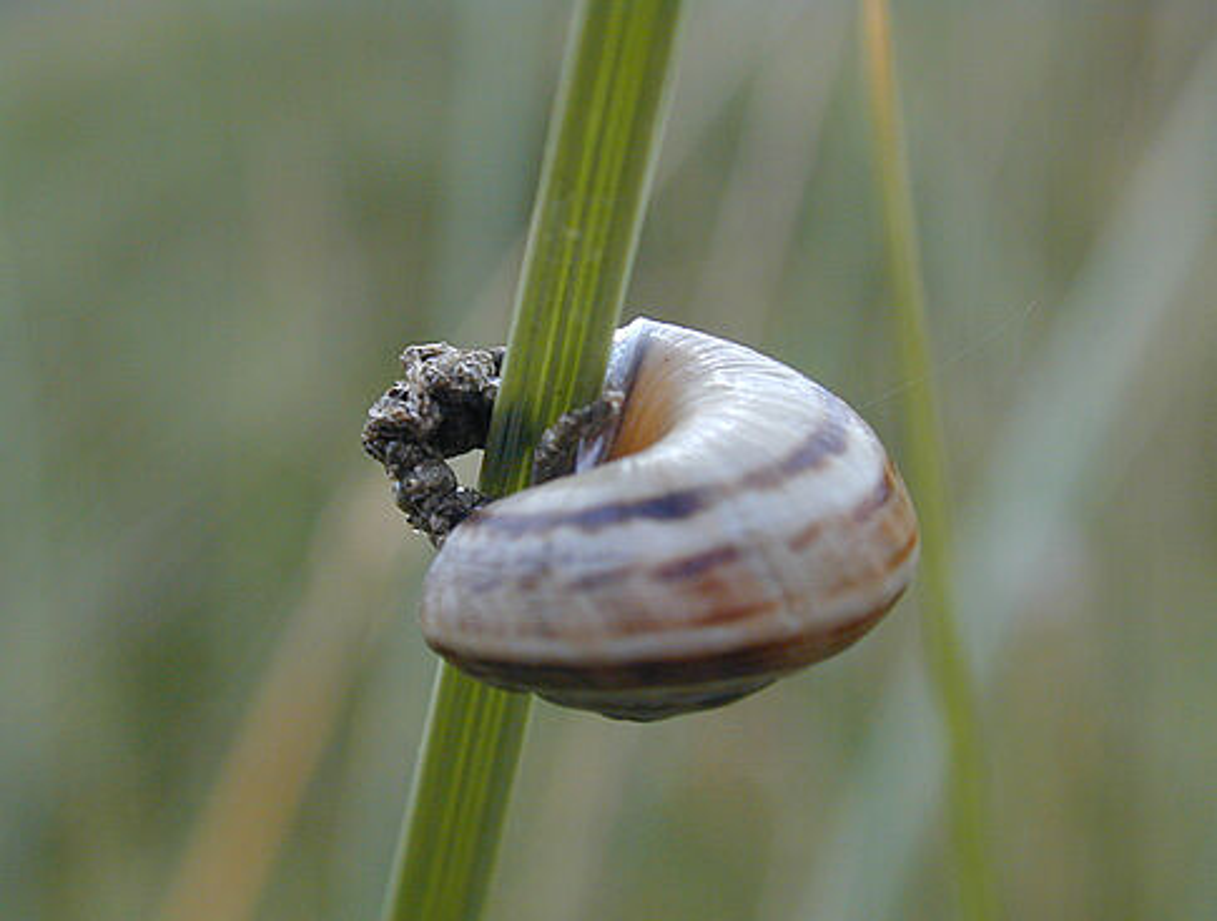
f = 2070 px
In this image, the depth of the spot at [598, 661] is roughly 0.057 m.
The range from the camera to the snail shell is 0.058 m.
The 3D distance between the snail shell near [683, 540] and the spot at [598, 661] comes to 0.004 m.
